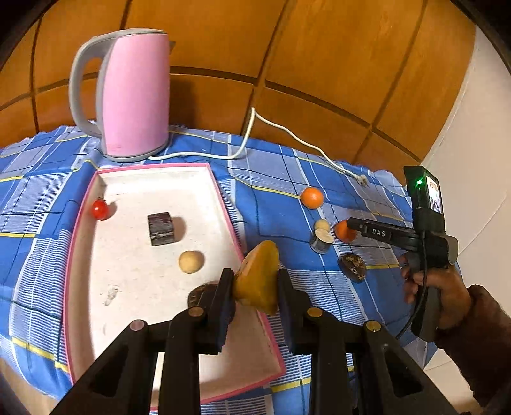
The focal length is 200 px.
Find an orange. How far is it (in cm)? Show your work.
Pixel: (311, 198)
Edges: (302, 191), (321, 204)
Size in pixels = sqrt((321 - 302)**2 + (204 - 191)**2) = 23 px
True size ~ 4.0 cm
Distance = focal length * true size / size in pixels = 200 * 4.0 / 23 = 34.8 cm
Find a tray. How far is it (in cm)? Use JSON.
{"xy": [114, 271], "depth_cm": 16.8}
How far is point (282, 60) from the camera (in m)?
0.347
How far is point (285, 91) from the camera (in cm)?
41.7
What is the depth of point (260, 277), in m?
0.104
